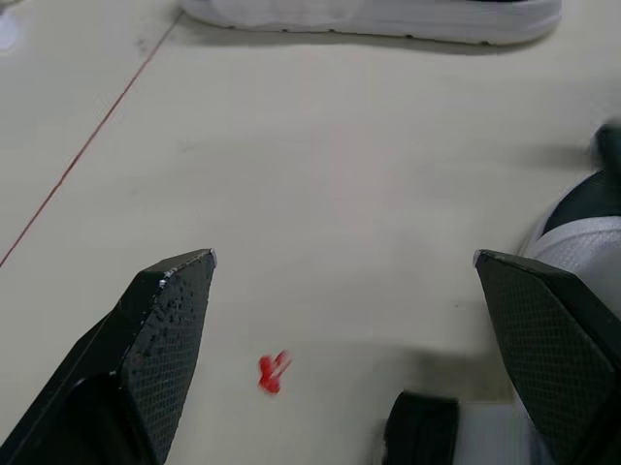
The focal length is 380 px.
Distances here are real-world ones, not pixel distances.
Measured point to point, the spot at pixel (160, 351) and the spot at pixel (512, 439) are 0.080 m apart.
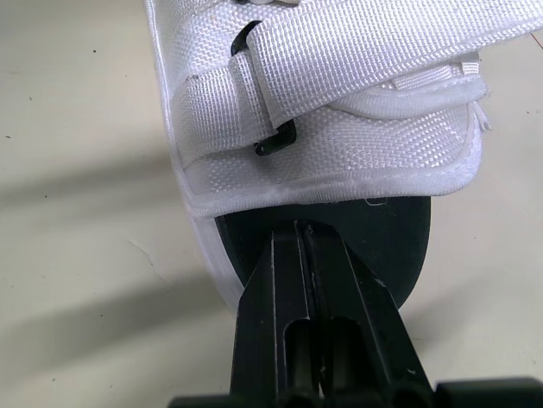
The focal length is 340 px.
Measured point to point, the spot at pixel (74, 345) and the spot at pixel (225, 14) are 0.109 m apart.
